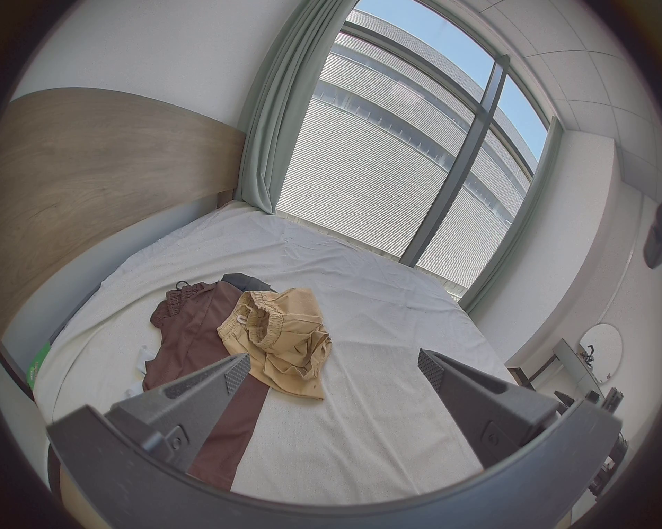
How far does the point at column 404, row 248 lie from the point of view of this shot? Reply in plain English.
It's roughly 65.6 inches from the lens.
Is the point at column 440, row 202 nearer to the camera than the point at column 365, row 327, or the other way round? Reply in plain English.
It's the point at column 365, row 327.
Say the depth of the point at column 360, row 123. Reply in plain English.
42.9 inches or so.
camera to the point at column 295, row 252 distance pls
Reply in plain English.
The depth is 35.7 inches.
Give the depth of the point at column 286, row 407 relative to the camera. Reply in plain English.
Depth: 12.1 inches.
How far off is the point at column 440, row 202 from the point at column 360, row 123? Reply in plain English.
Looks like 36.9 inches.
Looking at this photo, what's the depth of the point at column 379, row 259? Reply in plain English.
About 54.8 inches from the camera.
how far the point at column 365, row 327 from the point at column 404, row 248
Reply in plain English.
Approximately 49.3 inches.
